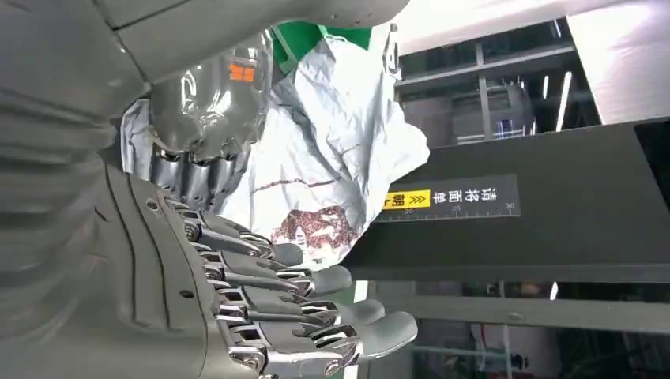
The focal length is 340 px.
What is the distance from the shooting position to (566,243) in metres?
0.288

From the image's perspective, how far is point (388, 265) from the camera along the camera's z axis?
0.337 meters

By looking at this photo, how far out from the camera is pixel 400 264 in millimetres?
333

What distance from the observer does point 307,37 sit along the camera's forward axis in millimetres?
497

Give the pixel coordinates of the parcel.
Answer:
[332, 166]

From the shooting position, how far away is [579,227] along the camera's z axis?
0.292 meters

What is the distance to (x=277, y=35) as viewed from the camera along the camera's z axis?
48.6 cm

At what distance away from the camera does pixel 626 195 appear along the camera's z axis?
0.292 m
